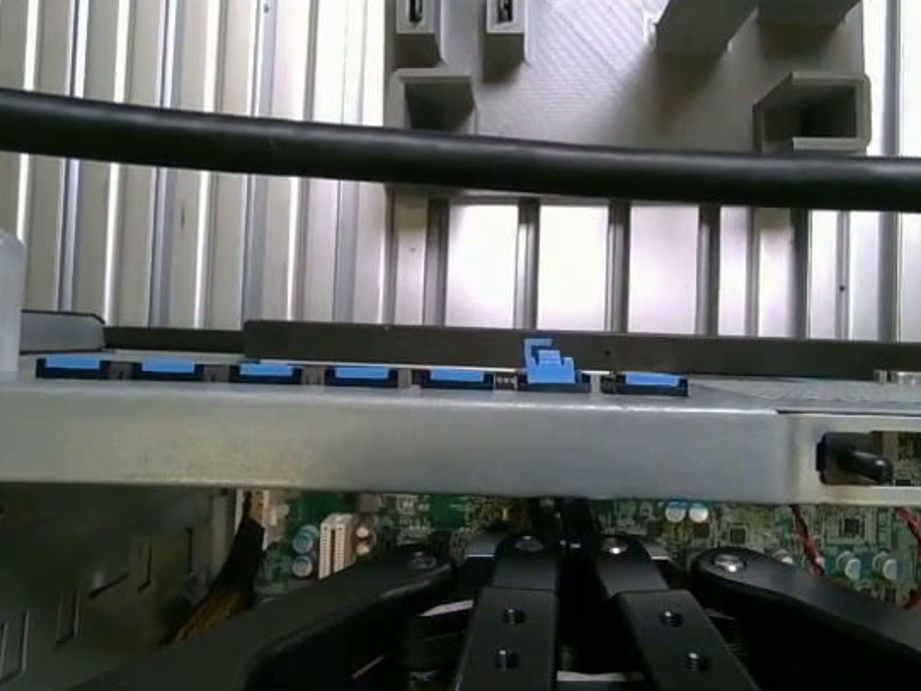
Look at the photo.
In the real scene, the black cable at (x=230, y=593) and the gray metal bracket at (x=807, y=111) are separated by 10.9 inches, point to point.
